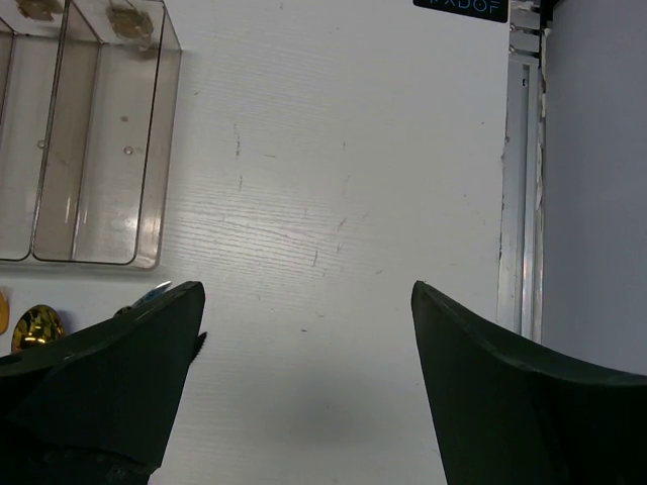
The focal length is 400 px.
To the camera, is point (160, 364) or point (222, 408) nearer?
point (160, 364)

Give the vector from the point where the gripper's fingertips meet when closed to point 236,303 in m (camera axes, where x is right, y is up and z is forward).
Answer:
(-0.076, -0.035, 0.221)

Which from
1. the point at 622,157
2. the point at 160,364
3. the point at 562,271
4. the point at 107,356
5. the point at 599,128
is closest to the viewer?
the point at 107,356

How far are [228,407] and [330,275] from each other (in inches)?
6.01

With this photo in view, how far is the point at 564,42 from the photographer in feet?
1.466

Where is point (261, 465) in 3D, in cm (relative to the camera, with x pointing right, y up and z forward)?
(-5.7, -19.6, 35.5)

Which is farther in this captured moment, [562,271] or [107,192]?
[562,271]

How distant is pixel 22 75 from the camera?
1.232 feet

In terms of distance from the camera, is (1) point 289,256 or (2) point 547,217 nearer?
(1) point 289,256

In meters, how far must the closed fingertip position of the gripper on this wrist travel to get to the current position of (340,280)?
0.236

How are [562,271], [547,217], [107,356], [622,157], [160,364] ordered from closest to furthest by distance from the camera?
[107,356]
[160,364]
[622,157]
[562,271]
[547,217]

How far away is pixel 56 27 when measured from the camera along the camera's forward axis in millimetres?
372

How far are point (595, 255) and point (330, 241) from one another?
25.5 centimetres

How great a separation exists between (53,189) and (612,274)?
52.0cm

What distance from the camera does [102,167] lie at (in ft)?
1.226

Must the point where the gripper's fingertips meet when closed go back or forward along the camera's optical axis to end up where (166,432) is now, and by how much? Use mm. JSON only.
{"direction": "back", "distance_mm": 32}

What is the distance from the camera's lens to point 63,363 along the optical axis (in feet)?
0.241

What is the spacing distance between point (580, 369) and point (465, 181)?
36.6 cm

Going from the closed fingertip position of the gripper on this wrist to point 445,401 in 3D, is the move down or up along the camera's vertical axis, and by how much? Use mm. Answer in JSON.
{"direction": "down", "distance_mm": 27}

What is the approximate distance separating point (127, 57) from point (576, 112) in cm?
46.8

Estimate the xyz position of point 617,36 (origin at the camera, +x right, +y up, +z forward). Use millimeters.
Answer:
(281, 203, 376)

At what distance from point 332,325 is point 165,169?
0.721 feet

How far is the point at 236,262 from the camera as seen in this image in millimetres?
376

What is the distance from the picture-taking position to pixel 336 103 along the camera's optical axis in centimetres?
40.7

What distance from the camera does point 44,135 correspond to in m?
0.371

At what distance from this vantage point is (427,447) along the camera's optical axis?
37.2cm

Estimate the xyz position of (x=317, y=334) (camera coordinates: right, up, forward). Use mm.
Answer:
(-6, -82, 375)
